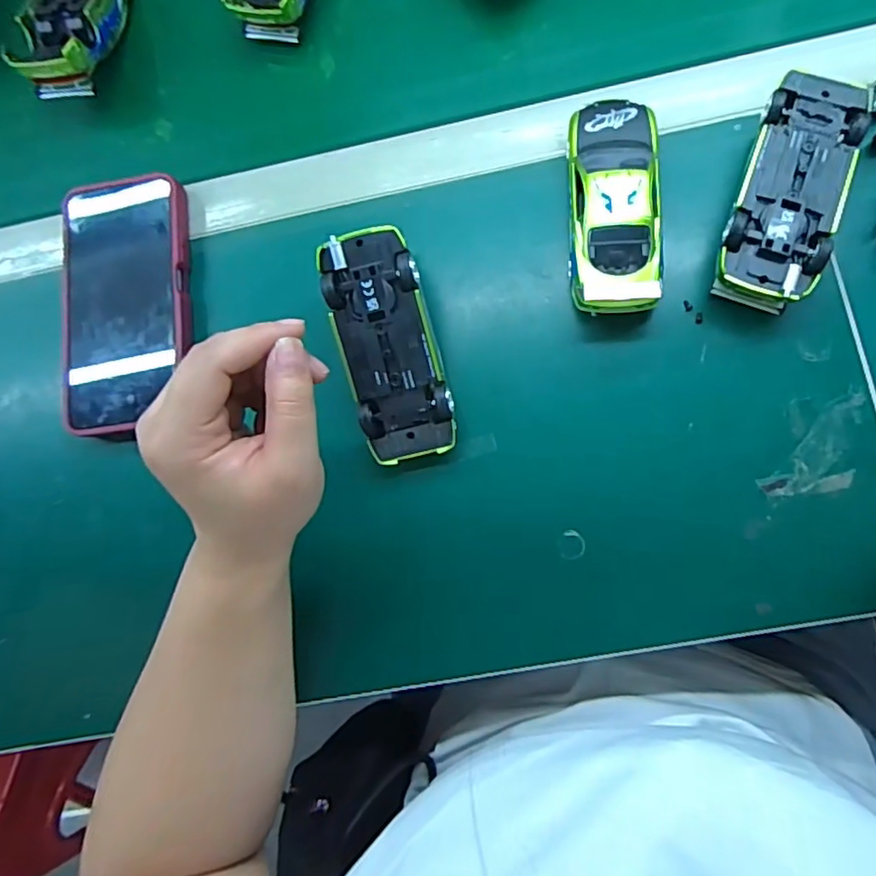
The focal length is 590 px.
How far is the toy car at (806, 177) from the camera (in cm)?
33.3
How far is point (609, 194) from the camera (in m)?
0.324
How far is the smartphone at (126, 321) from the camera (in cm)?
38.0
